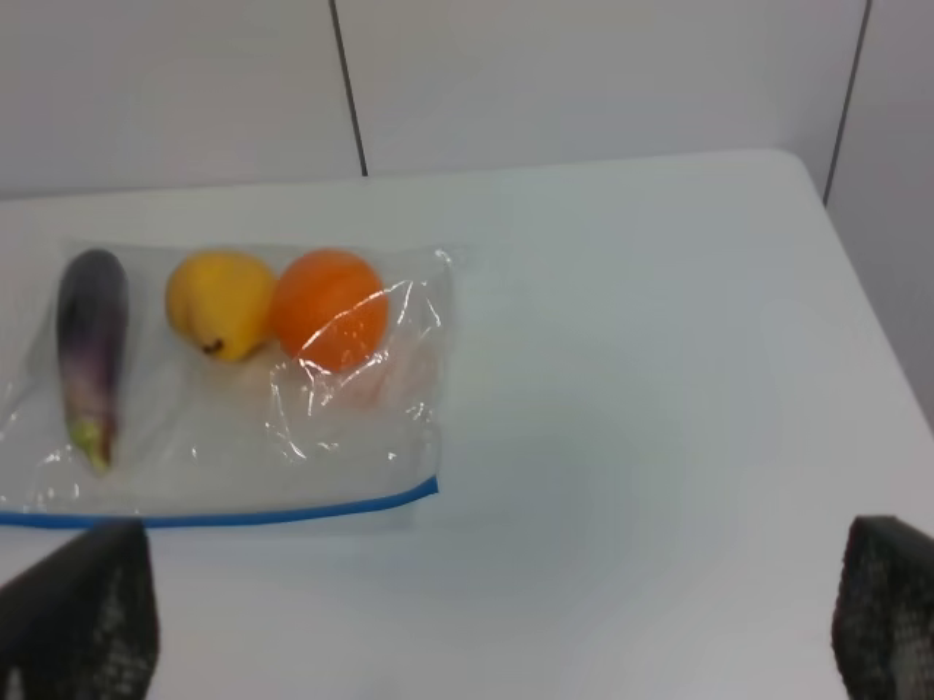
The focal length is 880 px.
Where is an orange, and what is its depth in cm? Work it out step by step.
Location: (329, 312)
Edges: (276, 288), (386, 328)
Size in pixels = sqrt((386 - 276)^2 + (328 - 288)^2) = 117 px
True size: about 7.4 cm
Distance from the camera = focal length * true size / size in pixels = 880 * 7.4 / 117 = 55.7 cm
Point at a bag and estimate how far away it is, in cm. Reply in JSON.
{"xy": [264, 438], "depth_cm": 53.1}
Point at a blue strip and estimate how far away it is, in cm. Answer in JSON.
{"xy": [50, 521], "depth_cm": 49.6}
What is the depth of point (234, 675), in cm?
41.9
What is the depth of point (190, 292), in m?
0.57
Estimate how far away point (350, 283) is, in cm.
55.8
